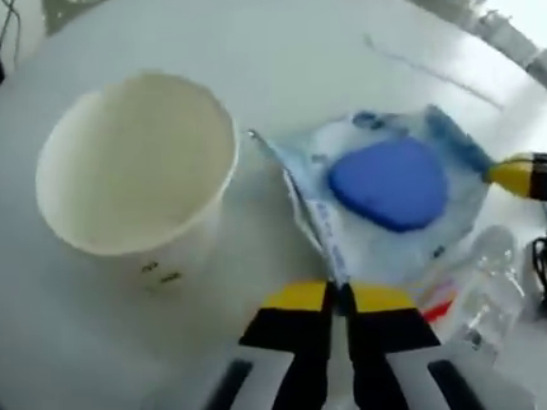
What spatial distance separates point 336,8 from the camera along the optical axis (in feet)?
1.295

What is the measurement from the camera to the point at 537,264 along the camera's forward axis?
155 mm

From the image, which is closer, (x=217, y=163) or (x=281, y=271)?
(x=217, y=163)

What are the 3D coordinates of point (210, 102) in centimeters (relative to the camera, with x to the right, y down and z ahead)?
(-2.4, -3.5, 8.9)

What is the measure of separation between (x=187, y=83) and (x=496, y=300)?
165 millimetres

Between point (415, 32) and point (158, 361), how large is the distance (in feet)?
2.127

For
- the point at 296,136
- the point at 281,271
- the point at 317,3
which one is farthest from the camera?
the point at 317,3

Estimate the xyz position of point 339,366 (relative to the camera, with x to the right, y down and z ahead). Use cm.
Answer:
(2.9, 8.5, 11.9)

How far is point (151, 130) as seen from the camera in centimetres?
9.4

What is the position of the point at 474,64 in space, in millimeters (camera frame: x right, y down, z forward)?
(447, -317, 425)

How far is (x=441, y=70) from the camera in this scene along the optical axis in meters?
0.337

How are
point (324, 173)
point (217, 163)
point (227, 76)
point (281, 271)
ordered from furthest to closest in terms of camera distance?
point (227, 76), point (324, 173), point (281, 271), point (217, 163)

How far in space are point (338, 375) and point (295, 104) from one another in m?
0.201

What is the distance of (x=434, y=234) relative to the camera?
155 mm

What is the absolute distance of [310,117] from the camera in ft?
0.695

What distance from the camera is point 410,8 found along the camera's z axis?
1.897ft

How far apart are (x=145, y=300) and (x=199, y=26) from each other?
0.300 meters

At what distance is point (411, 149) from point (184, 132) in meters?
0.170

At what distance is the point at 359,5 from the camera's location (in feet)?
1.442

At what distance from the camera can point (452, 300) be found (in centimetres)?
9.8

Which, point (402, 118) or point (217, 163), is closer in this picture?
point (217, 163)

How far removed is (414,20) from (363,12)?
0.648 feet

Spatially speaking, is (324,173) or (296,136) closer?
(324,173)
